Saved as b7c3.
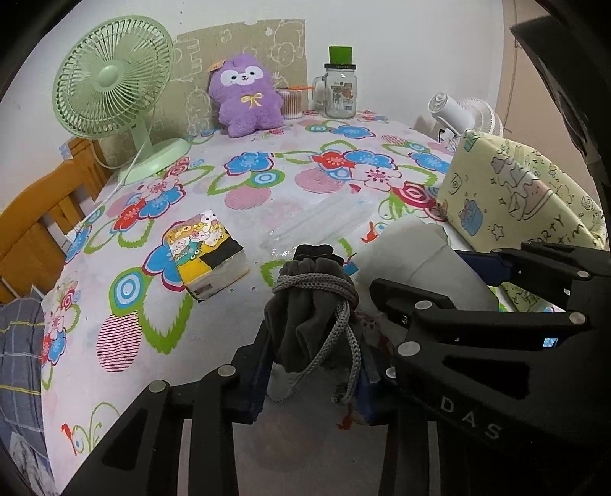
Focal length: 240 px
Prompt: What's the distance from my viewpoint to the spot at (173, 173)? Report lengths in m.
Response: About 0.327 m

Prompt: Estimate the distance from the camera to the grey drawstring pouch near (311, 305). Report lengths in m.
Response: About 0.105 m

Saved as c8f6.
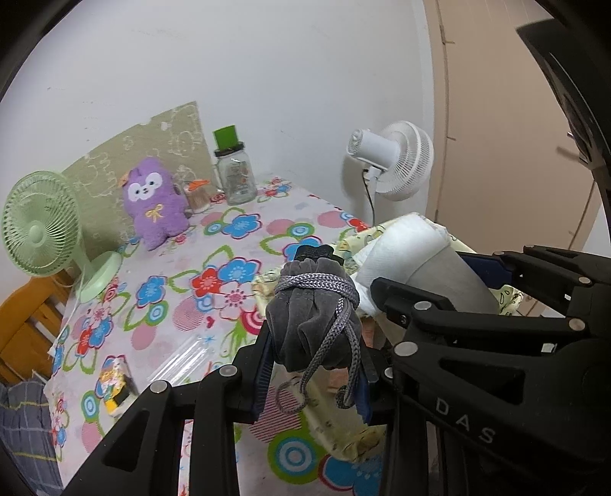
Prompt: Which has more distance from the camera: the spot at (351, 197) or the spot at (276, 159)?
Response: The spot at (351, 197)

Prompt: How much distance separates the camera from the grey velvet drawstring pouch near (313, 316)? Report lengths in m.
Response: About 0.101 m

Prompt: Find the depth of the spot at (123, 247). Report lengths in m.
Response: About 0.505 m

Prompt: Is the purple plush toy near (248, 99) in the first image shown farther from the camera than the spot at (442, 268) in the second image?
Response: Yes

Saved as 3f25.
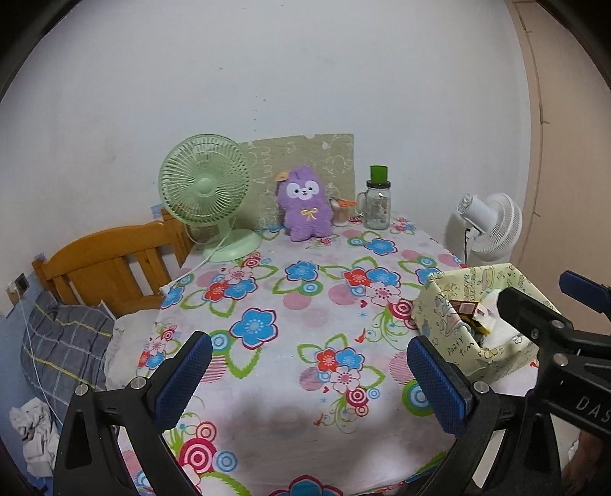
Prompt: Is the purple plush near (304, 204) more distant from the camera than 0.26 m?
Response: Yes

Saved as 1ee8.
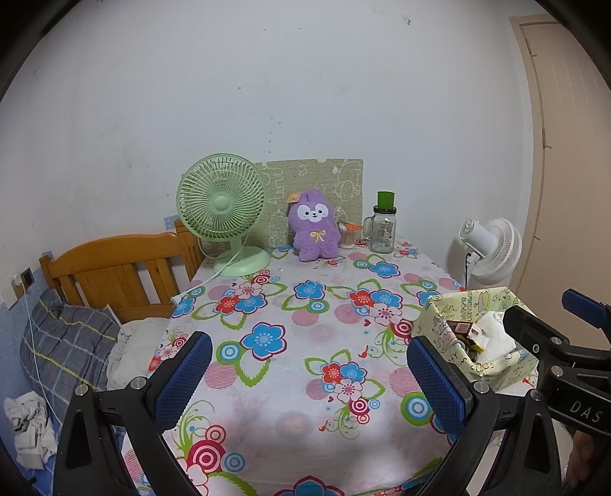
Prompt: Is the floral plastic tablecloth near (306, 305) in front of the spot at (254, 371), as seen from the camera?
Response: No

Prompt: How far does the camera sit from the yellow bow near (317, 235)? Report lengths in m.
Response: About 0.674 m

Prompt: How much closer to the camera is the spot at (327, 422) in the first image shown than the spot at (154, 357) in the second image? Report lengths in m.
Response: 0.145 m

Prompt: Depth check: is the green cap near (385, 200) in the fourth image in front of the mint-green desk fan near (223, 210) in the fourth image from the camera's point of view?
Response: No

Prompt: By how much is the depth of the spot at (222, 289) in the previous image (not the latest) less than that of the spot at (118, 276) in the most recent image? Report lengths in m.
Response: 0.216 m

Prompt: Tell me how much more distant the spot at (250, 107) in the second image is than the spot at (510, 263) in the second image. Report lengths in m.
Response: About 0.443 m

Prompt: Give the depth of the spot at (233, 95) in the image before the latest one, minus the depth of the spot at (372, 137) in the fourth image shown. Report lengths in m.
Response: -0.156 m

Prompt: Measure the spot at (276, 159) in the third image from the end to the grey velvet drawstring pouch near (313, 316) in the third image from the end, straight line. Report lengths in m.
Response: About 0.686 m

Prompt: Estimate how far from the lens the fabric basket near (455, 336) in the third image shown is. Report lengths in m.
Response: About 0.228 m

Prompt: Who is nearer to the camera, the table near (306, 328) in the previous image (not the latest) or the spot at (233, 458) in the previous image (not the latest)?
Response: The spot at (233, 458) in the previous image (not the latest)

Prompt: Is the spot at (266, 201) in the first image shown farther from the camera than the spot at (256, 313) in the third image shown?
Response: No

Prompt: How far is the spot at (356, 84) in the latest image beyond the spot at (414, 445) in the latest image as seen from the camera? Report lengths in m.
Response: About 0.383 m

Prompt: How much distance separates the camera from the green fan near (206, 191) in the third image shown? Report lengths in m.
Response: About 0.455 m

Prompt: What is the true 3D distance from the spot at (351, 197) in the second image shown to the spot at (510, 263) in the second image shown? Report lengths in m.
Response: About 0.892 m

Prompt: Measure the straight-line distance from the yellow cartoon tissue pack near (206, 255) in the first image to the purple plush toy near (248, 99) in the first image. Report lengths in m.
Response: About 0.391 m

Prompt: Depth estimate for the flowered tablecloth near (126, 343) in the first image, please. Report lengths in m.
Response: About 0.139 m

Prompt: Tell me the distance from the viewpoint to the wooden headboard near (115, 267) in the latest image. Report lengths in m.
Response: About 0.691 m

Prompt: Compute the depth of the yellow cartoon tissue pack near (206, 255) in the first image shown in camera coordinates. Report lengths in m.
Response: About 0.164 m

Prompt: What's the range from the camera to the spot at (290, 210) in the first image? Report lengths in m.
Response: About 0.234 m

